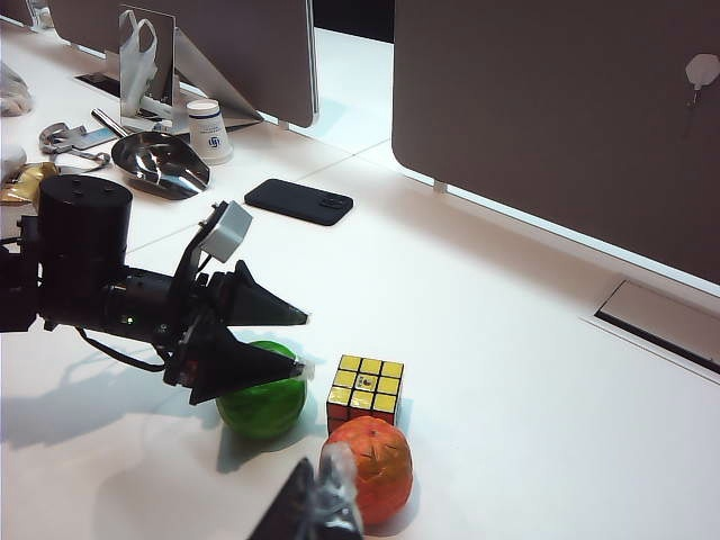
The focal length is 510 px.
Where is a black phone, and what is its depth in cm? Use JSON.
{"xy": [284, 197], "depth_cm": 80.5}
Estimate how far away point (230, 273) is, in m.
0.455
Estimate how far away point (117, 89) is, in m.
1.283
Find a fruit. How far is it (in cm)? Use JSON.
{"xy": [378, 444], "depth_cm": 37.5}
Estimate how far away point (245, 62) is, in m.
1.028
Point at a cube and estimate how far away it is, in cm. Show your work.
Pixel: (366, 387)
Edges: (329, 392), (399, 401)
Size in the image = √((399 - 329)² + (401 - 392)²) = 71 px
Real size ≈ 5.9 cm
Distance from the camera = focal length · real size / size in the image = 510 · 5.9 / 71 = 42.4 cm
